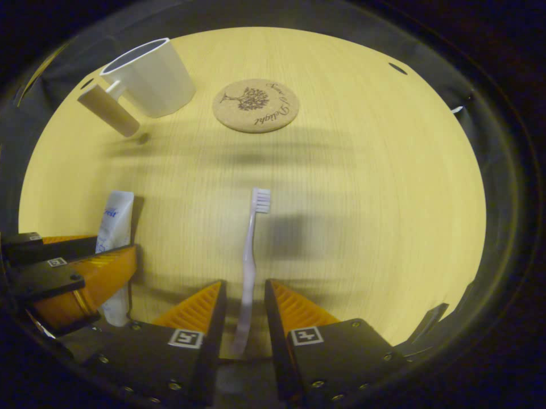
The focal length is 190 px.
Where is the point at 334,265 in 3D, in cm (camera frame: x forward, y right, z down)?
(14.6, 5.5, 5.9)

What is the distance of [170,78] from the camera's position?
0.384ft

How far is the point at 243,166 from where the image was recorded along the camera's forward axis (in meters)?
0.156

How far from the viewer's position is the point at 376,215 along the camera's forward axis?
0.155 m

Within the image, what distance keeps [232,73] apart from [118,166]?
19.8 cm

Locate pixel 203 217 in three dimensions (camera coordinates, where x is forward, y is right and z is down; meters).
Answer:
(0.147, -0.059, 0.012)

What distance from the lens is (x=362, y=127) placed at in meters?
0.171

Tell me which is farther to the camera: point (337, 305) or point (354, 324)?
point (337, 305)

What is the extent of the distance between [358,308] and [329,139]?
190 millimetres

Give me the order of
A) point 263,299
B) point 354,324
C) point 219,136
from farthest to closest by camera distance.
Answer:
point 219,136 → point 263,299 → point 354,324

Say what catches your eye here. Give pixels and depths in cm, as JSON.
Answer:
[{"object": "toothbrush", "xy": [250, 255], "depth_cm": 14.0}]

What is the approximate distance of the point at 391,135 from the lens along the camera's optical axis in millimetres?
172

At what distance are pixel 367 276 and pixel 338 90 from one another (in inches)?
9.46

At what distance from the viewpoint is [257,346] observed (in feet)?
0.419

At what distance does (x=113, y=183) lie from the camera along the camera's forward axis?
14.6cm

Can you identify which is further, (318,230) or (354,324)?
(318,230)

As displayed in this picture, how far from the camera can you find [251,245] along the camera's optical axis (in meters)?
0.142
